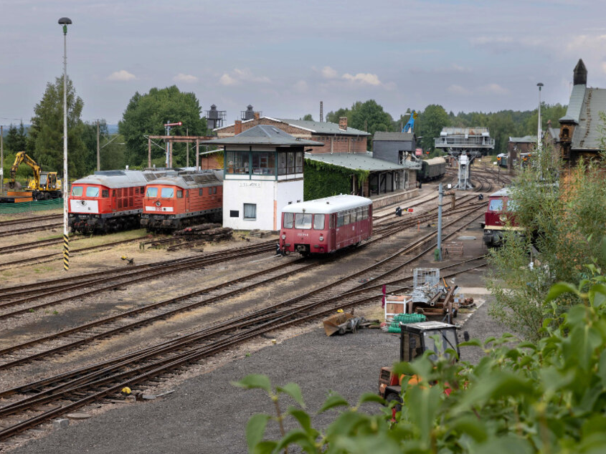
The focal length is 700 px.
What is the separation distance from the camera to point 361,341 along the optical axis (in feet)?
71.2

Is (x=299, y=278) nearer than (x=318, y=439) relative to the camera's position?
No

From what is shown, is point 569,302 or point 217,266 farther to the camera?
point 217,266

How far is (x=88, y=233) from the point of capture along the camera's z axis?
44329 mm

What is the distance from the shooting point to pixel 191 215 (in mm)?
44522

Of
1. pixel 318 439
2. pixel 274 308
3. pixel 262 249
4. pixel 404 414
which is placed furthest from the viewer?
pixel 262 249

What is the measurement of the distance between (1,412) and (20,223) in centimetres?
3648

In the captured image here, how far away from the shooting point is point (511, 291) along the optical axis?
1582cm

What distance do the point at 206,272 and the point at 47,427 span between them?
18369 mm

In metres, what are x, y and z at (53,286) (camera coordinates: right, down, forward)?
(-9.93, 2.38, 27.84)

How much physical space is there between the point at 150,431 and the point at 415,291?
13.7m

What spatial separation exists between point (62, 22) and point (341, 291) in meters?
16.5

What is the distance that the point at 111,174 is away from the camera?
1771 inches

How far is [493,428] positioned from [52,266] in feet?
105

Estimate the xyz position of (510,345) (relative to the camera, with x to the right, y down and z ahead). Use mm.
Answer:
(4823, 2762, 16451)

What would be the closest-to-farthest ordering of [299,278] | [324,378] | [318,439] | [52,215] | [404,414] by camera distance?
[404,414], [318,439], [324,378], [299,278], [52,215]

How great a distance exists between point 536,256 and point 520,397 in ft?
38.4

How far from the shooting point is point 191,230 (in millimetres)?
42652

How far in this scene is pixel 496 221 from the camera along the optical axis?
3857cm

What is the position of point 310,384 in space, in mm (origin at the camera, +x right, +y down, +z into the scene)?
(193, 3884, 17286)

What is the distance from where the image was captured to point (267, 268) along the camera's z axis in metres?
34.0

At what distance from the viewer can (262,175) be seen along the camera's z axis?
1737 inches
